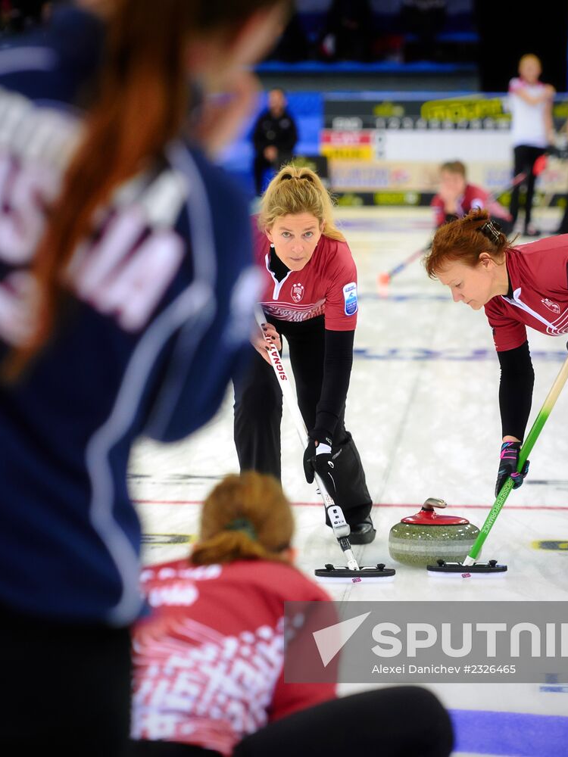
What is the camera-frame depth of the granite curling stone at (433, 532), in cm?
766.4
